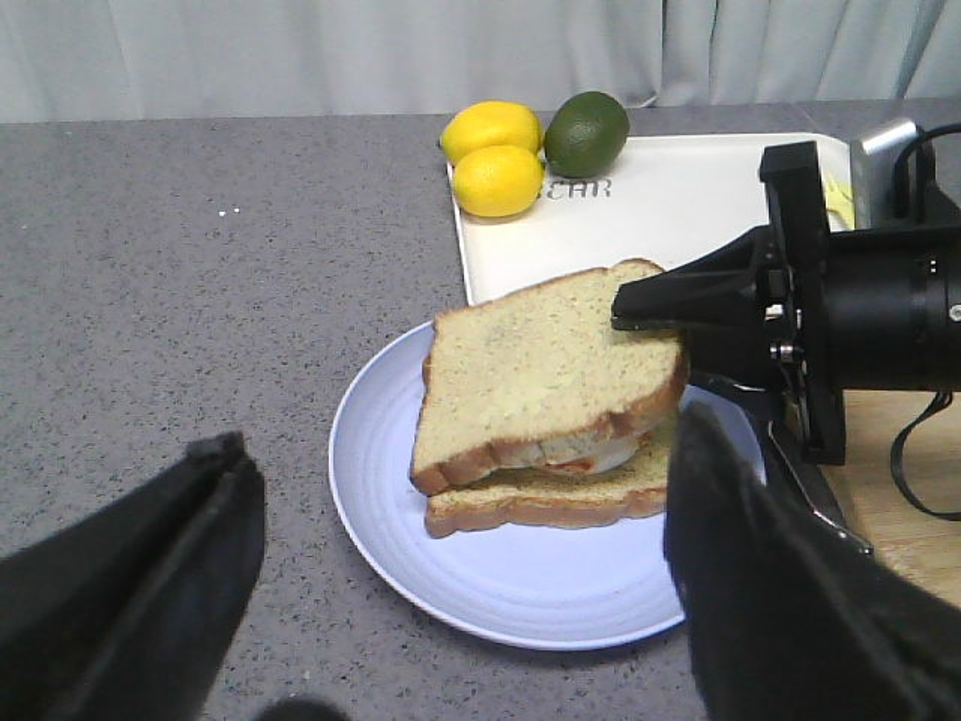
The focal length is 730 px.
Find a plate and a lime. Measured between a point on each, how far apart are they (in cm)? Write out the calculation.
Plate: at (496, 580), depth ≈ 35.3 cm
Lime: at (586, 131), depth ≈ 61.4 cm
Gap across the image ≈ 29.5 cm
Depth gap = 61.4 - 35.3 = 26.1 cm
Total distance = sqrt(gap across the image^2 + depth gap^2) = sqrt(29.5^2 + 26.1^2) = 39.4 cm
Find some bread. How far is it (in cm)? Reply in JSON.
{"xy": [541, 368], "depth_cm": 36.6}
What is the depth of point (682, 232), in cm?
59.3
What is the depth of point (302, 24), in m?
0.684
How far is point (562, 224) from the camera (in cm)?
59.9
